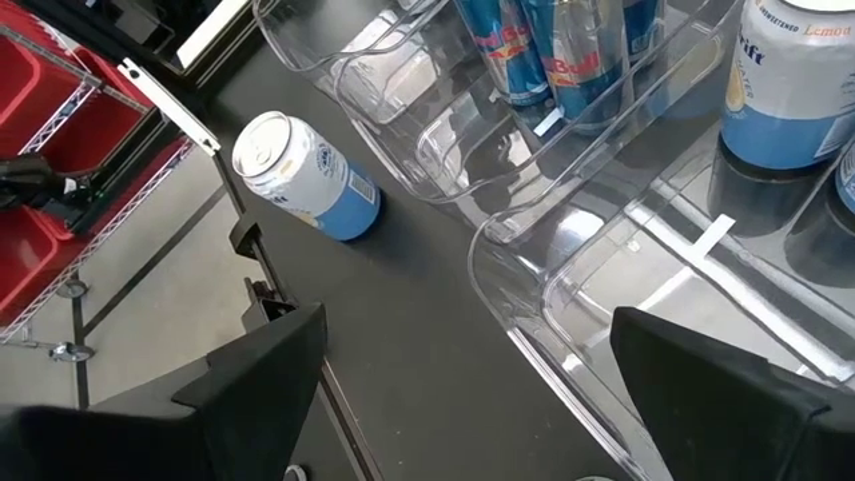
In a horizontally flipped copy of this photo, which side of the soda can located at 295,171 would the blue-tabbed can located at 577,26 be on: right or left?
Left

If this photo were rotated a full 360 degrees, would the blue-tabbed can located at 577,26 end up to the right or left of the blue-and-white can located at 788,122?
Left

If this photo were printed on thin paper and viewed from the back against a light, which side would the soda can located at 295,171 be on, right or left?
Right

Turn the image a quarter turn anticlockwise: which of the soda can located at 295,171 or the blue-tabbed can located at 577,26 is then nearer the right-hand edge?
The soda can

